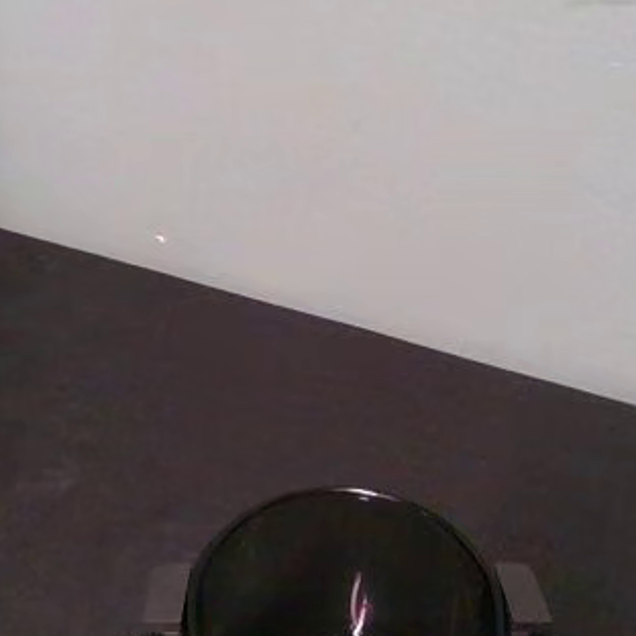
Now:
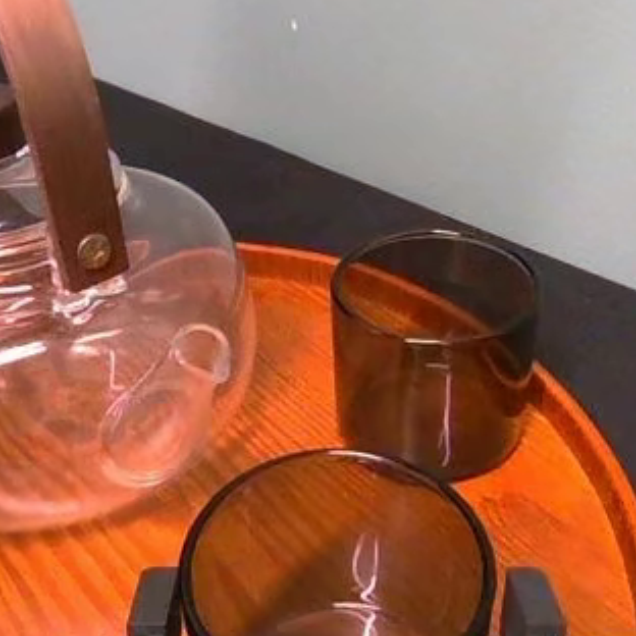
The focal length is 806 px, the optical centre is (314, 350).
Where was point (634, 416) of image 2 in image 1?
[12, 338]
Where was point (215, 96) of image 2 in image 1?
out of view
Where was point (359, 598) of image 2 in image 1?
out of view
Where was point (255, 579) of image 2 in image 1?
out of view
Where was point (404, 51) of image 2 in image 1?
out of view
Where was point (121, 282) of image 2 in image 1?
out of view
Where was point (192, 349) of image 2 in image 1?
out of view
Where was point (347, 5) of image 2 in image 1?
out of view
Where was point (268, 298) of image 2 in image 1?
out of view
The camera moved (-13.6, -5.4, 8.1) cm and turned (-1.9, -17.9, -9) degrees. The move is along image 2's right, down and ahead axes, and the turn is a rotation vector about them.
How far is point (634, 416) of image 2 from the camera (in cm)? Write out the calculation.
Match in image 1: (12, 338)
Lens distortion: small
With the camera's turn undone = (12, 338) rotated by (1.9, 17.9, 9) degrees = (283, 288)
Parallax in x = 283 − 634 = -351 px
Pixels from centre = 283 − 314 = -31 px
Depth = (focal length × move right − pixels from centre × move ahead) ÷ parallax = (806 × (-13.6) − (-31) × 8.1) ÷ (-351) = (-10961.6 − (-251.1)) ÷ (-351) = -10710.5 ÷ (-351) = 30.5 cm
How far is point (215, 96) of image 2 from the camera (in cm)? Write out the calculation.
Match in image 1: out of view, so can't triangulate
Depth by eye ≈ 56.4 cm
